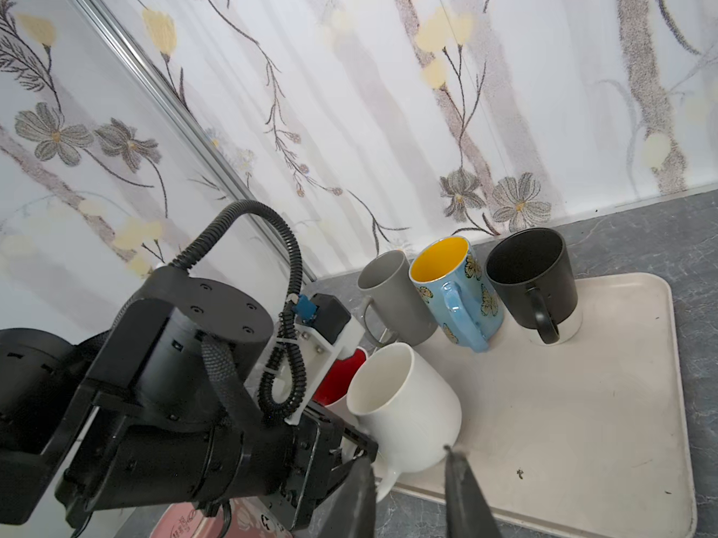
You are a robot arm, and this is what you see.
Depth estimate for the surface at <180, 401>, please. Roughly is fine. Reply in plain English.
The distance between the lens and the surface at <180, 401> is 20 centimeters.
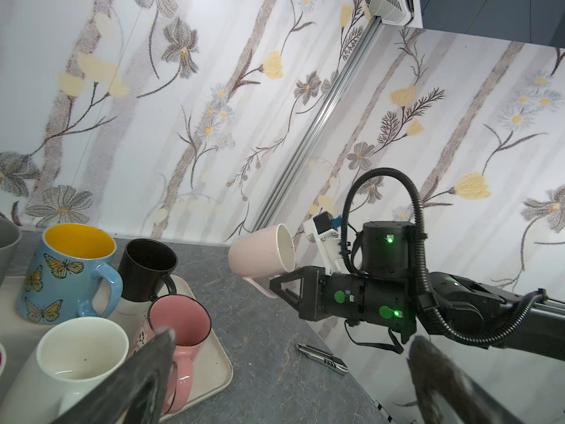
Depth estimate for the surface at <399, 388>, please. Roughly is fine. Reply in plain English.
The distance between the lens and the surface at <399, 388> is 64 centimeters.
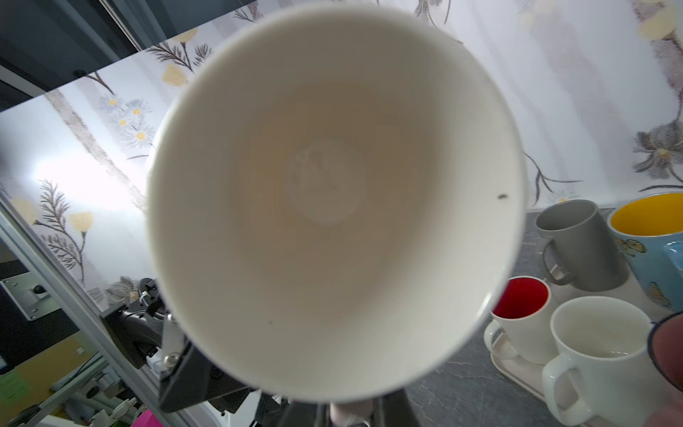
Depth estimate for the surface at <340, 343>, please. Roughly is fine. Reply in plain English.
The distance between the lens and the surface at <340, 343> is 7 centimeters.
